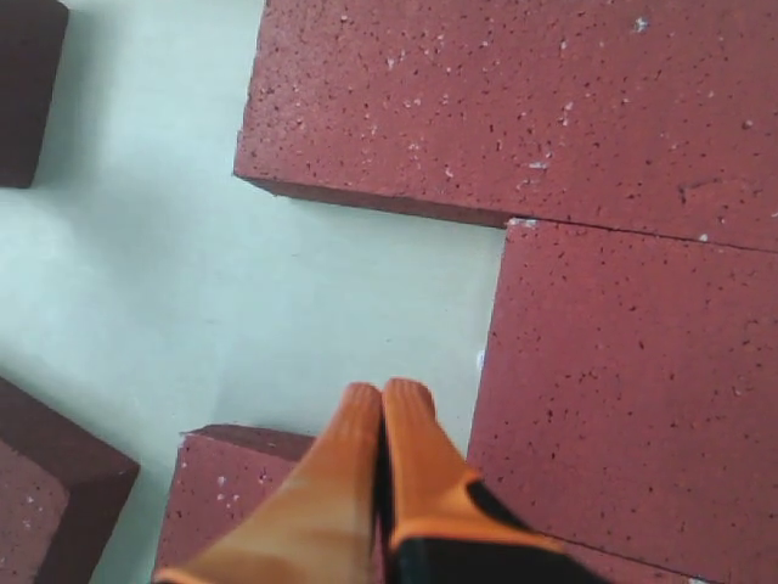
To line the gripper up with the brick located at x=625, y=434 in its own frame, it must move 6.5 centimeters down.
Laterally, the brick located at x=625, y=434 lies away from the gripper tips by 9.0 centimeters right.
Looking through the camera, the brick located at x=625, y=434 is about 22.4 centimeters away.
